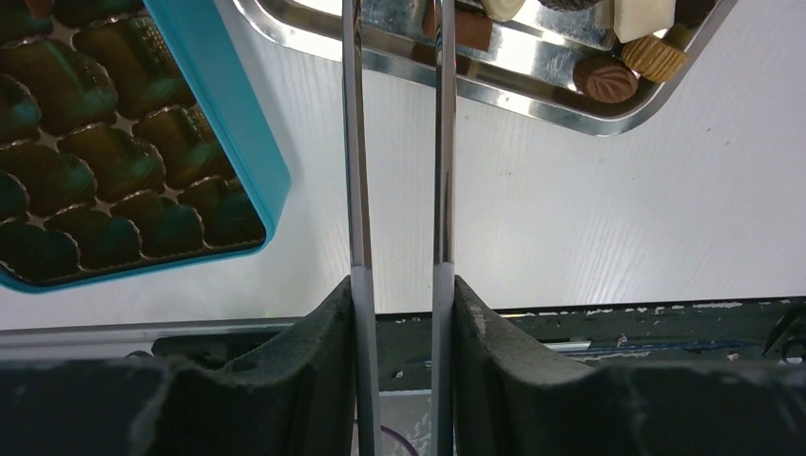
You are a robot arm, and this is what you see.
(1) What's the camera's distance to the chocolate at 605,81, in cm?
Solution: 23.4 cm
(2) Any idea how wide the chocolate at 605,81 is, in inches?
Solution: 1.3 in
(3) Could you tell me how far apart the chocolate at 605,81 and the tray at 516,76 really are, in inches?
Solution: 2.0 in
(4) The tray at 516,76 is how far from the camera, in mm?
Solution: 244 mm
